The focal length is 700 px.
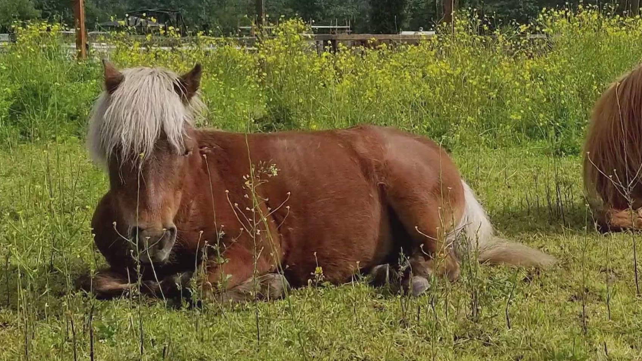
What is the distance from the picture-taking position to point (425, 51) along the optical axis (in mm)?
11484

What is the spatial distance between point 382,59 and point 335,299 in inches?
331

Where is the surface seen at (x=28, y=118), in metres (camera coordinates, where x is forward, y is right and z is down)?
(10.00, -4.22, -0.89)

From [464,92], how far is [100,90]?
549cm

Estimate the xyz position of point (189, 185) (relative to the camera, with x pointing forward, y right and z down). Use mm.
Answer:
(4146, -786, 29)

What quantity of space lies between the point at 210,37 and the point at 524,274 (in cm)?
960

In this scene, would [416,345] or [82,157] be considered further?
[82,157]

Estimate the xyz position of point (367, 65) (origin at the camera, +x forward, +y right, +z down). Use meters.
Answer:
(11.15, 0.75, -1.84)

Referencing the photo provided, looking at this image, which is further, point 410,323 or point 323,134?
point 323,134

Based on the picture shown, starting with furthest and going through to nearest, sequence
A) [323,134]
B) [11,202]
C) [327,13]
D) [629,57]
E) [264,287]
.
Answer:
[327,13], [629,57], [11,202], [323,134], [264,287]

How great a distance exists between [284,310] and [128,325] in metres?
0.88

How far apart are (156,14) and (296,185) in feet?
150

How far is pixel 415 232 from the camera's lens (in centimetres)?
469

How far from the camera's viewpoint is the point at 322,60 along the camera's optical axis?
10782mm

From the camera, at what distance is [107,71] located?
4.05m

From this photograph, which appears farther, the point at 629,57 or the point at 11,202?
the point at 629,57

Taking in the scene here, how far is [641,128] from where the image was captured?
5803 millimetres

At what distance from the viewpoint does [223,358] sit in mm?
3256

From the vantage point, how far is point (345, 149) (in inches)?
192

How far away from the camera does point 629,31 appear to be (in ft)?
35.8

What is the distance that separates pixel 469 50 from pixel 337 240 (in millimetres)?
7211

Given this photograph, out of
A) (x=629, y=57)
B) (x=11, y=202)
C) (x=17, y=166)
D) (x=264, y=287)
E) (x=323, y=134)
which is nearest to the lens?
(x=264, y=287)

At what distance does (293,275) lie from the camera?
4.48 m
